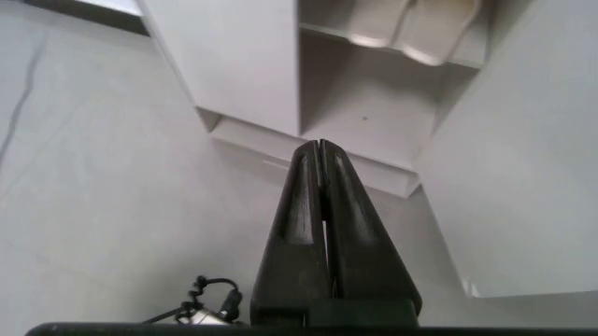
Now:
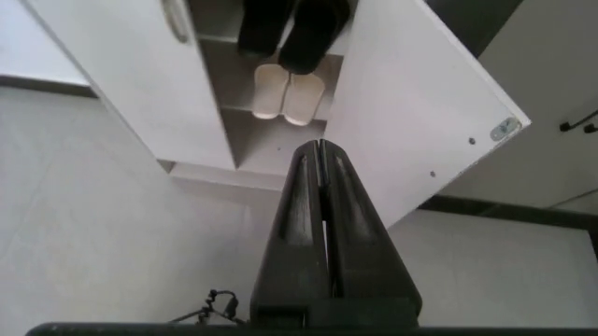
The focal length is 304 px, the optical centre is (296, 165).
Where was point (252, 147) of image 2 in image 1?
[326, 110]
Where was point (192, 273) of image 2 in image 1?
[216, 265]
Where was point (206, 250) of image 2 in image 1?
[241, 238]
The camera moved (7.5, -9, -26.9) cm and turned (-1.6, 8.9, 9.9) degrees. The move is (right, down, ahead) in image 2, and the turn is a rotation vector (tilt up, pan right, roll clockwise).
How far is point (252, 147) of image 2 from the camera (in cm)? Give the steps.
In image 1: (326, 110)
Lens distortion: small
Without the rotation = (326, 110) rotated by (1.6, -8.9, -9.9) degrees = (268, 101)
Disparity in y = 101 − 147 = -46 px
Pixels from centre = 101 − 165 = -64 px
Depth = (focal length × move down − pixels from centre × move ahead) / disparity = (304 × (-9) − (-64) × (-26.9)) / (-46) = (-2736 − 1721.6) / (-46) = -4457.6 / (-46) = 96.9 cm
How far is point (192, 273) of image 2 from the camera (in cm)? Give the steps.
In image 1: (216, 265)
Lens distortion: small
Without the rotation = (216, 265) rotated by (1.6, -8.9, -9.9) degrees = (183, 277)
Disparity in x = 183 − 192 = -9 px, too small to triangulate
Estimated depth ≈ 96.6 cm
